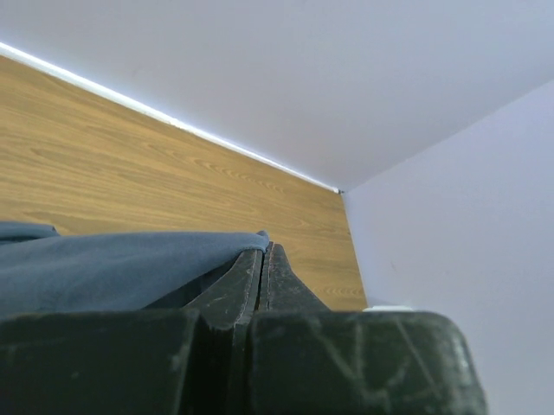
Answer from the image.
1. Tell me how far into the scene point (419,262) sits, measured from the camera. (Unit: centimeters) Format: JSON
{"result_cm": 84}
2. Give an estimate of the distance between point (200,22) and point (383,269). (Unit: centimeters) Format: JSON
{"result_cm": 71}
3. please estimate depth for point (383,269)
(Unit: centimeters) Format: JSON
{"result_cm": 90}
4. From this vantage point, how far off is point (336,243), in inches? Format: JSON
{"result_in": 35}
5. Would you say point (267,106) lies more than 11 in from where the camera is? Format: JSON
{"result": true}
